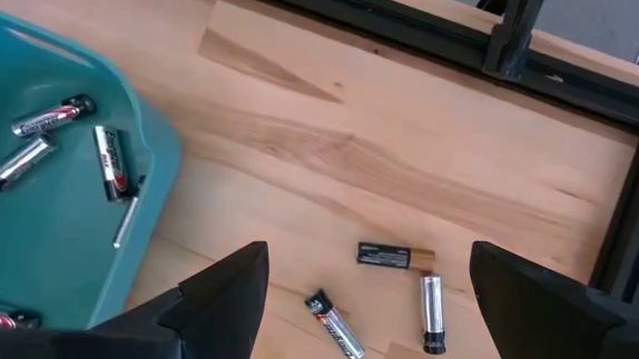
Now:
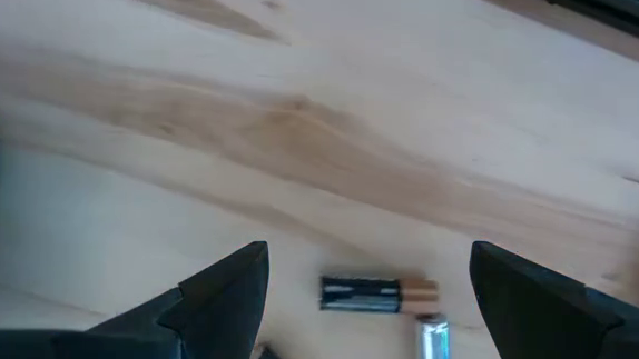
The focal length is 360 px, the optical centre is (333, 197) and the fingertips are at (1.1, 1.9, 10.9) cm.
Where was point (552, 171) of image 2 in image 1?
[508, 184]
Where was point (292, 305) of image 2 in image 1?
[339, 260]
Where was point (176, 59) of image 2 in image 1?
[283, 111]
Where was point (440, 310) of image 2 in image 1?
[435, 270]
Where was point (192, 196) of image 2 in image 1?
[284, 189]
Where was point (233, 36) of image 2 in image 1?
[315, 100]
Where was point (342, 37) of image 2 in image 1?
[376, 102]
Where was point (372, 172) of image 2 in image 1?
[392, 179]
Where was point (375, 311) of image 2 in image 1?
[392, 266]
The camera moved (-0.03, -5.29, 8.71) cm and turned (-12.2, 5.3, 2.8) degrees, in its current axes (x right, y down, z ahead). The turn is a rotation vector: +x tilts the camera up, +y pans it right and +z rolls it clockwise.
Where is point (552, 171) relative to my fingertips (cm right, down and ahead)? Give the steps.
Same point in image 1: (508, 184)
Lens distortion: small
With the camera's turn undone = (508, 184) rotated by (12.2, -5.3, -2.8) degrees = (471, 100)
Parallax in x = 471 − 552 = -81 px
Pixels from centre = 471 − 333 = 138 px
Depth = (focal length × move right − pixels from centre × move ahead) ÷ parallax = (360 × (-0.03) − 138 × 8.71) ÷ (-81) = (-10.8 − 1201.98) ÷ (-81) = -1212.78 ÷ (-81) = 15.0 cm
Right of the camera = (x − centre x) × depth ÷ focal length = (552 − 333) × 15.0 ÷ 360 = 9.1 cm
Down from the camera = (y − centre y) × depth ÷ focal length = (171 − 197) × 15.0 ÷ 360 = -1.1 cm
Offset = (right, down, depth) − fingertips = (9.1, -1.1, 15.0) − (1.1, 1.9, 10.9) = (8.0, -3.0, 4.1) cm
Between the fingers? no
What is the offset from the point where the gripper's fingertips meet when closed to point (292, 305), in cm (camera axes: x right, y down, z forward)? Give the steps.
Same point in image 1: (339, 260)
Lens distortion: small
With the camera's turn undone = (339, 260) rotated by (12.2, -5.3, -2.8) degrees = (307, 183)
Parallax in y = 183 − 305 = -122 px
Pixels from centre = 183 − 197 = -14 px
Depth = (focal length × move down − pixels from centre × move ahead) ÷ parallax = (360 × (-5.29) − (-14) × 8.71) ÷ (-122) = (-1904.4 − (-121.94)) ÷ (-122) = -1782.46 ÷ (-122) = 14.6 cm
Right of the camera = (x − centre x) × depth ÷ focal length = (292 − 333) × 14.6 ÷ 360 = -1.7 cm
Down from the camera = (y − centre y) × depth ÷ focal length = (305 − 197) × 14.6 ÷ 360 = 4.4 cm
Offset = (right, down, depth) − fingertips = (-1.7, 4.4, 14.6) − (1.1, 1.9, 10.9) = (-2.8, 2.5, 3.7) cm
Between the fingers? no
